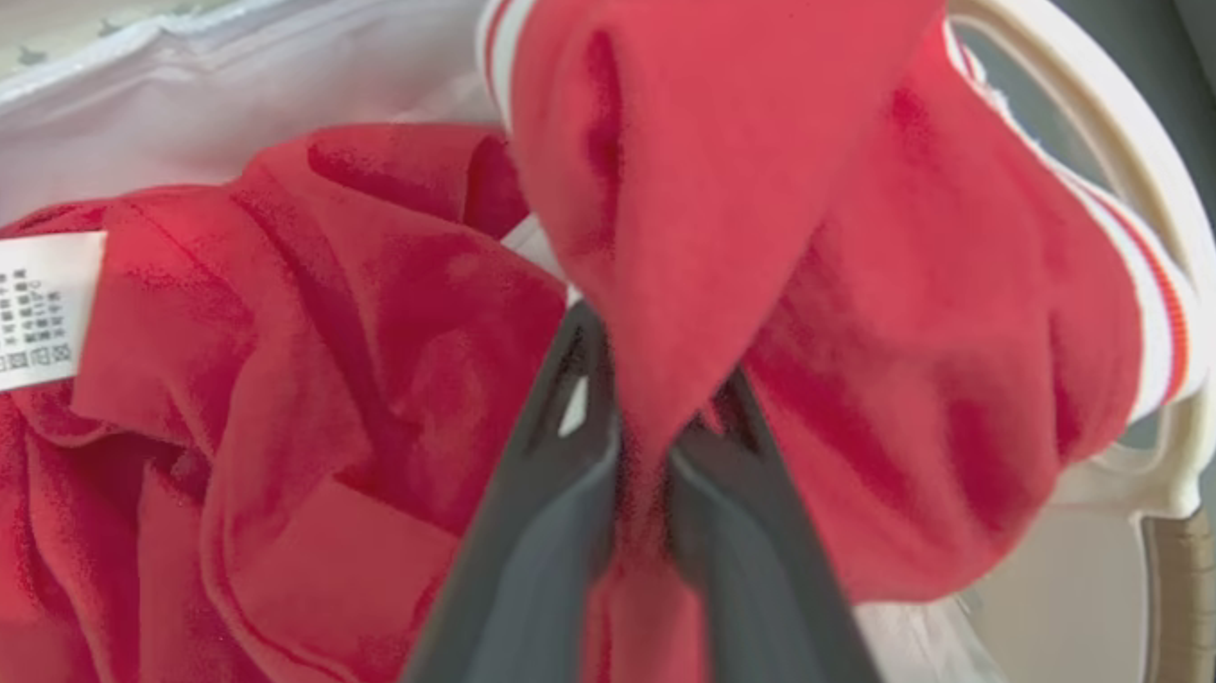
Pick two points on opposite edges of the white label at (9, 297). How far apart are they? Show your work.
Real size ≈ 2.8 cm
Edge pixels: (3, 241), (20, 387)
Size in pixels = √((20 − 3)² + (387 − 241)²) = 147 px
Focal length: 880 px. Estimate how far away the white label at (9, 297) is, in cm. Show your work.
Distance from the camera = focal length × real size / size in pixels = 880 × 2.8 / 147 = 16.8 cm
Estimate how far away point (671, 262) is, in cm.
9.0
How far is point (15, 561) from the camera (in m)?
0.171
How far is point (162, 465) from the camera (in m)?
0.176
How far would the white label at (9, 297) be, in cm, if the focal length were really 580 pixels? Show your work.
Distance from the camera = focal length × real size / size in pixels = 580 × 2.8 / 147 = 11.0 cm
